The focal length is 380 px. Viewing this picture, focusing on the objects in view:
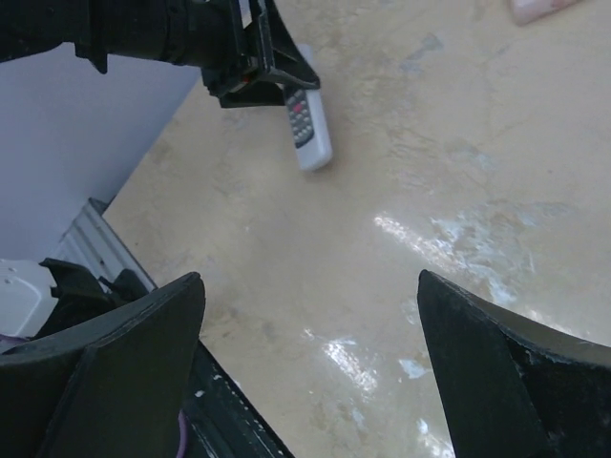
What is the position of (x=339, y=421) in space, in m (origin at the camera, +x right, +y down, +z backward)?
(0.025, 0.177, -0.355)

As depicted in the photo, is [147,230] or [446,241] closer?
[446,241]

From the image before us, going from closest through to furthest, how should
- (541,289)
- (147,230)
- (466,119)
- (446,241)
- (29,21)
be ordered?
(29,21)
(541,289)
(446,241)
(466,119)
(147,230)

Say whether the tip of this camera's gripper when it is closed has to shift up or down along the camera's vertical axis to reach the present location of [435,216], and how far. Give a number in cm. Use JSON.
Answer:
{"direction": "up", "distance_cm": 3.7}

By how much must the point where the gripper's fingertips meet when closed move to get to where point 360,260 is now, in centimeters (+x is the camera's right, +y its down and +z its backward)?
(5.1, 0.9, -24.8)

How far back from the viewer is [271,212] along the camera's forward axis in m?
0.47

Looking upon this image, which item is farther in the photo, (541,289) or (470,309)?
(541,289)

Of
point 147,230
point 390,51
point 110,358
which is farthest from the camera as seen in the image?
point 147,230

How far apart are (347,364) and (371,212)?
16.0 cm

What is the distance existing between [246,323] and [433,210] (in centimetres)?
24.4

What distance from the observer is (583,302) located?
0.976 ft

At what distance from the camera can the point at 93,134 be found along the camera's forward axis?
59.7 cm

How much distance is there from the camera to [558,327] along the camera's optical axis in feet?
0.98

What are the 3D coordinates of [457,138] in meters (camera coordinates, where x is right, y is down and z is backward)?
(0.151, -0.100, -0.390)

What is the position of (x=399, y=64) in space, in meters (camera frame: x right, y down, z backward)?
(0.105, -0.208, -0.454)

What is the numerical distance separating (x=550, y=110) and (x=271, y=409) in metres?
0.41

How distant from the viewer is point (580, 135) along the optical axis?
337 millimetres

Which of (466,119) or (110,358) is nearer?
(110,358)

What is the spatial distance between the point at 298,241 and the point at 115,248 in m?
0.33

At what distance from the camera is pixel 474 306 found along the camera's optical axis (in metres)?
0.10

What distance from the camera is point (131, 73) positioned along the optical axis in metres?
0.59

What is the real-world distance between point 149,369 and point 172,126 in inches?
23.67

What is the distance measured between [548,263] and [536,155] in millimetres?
105

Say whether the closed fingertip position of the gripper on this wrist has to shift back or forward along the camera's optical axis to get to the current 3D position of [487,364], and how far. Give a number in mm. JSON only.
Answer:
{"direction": "back", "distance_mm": 62}

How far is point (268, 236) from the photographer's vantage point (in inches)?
18.19

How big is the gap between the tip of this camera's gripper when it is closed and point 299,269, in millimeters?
280

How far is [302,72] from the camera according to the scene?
0.38 meters
